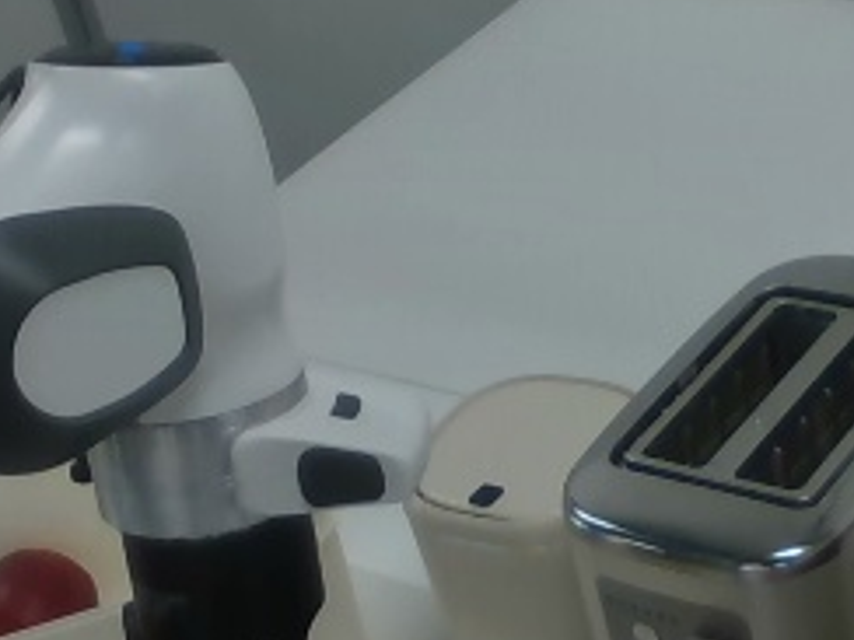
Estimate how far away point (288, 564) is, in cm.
81.5
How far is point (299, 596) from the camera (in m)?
0.821
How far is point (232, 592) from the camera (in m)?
0.803
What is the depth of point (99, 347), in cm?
70.4
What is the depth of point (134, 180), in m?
0.728
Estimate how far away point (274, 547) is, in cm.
80.7
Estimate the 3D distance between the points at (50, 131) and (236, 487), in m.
0.150
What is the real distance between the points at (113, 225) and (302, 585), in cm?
17.9
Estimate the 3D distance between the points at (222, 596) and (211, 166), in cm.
16.7
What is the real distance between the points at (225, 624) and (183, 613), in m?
0.016
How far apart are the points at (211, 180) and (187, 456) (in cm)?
10.3
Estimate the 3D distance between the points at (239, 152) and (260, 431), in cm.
10.2
